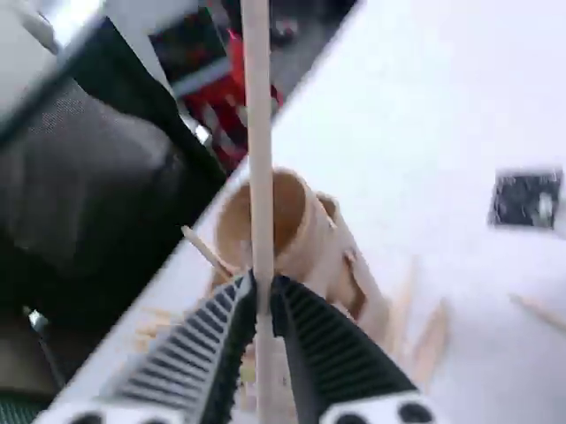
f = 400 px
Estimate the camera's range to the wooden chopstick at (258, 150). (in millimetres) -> 120 mm.
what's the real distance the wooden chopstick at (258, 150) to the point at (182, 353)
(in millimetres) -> 60 mm.
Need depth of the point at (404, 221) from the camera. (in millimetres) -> 401 mm.
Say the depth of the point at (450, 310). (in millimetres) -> 344 mm.
